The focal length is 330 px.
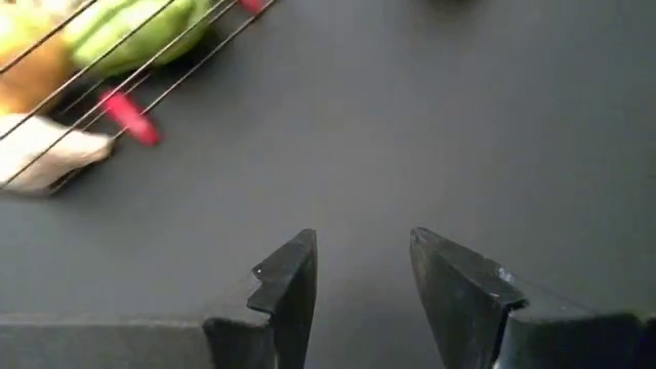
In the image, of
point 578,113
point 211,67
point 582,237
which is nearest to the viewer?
point 582,237

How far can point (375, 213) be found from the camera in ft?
0.677

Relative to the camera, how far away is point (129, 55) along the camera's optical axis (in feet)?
0.724

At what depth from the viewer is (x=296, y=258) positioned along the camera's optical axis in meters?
0.081

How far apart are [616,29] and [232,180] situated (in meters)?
0.287

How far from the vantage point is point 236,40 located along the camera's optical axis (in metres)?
0.257

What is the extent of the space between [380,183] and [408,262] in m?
0.051

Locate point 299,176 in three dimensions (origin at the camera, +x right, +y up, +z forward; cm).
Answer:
(-2.0, 0.7, 21.8)

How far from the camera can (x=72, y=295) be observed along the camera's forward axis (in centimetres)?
20.8

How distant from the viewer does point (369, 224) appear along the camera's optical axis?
0.671ft

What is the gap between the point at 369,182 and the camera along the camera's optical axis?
0.698 ft

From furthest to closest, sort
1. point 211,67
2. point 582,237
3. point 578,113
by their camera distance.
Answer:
point 211,67, point 578,113, point 582,237

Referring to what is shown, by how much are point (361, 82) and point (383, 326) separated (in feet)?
0.528

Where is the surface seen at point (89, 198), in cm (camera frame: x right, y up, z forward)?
(-16.7, -0.7, 22.8)

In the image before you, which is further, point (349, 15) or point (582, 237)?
point (349, 15)

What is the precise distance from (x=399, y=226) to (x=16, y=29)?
262 millimetres

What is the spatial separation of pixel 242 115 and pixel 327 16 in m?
0.103

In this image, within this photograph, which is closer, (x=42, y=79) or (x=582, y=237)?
(x=582, y=237)

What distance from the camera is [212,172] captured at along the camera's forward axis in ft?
0.737

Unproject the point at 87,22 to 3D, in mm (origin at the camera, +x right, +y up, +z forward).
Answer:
(-155, 106, 210)

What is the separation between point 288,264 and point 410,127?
16.8cm

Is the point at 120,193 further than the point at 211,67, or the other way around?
the point at 211,67

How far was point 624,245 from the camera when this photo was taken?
188 mm
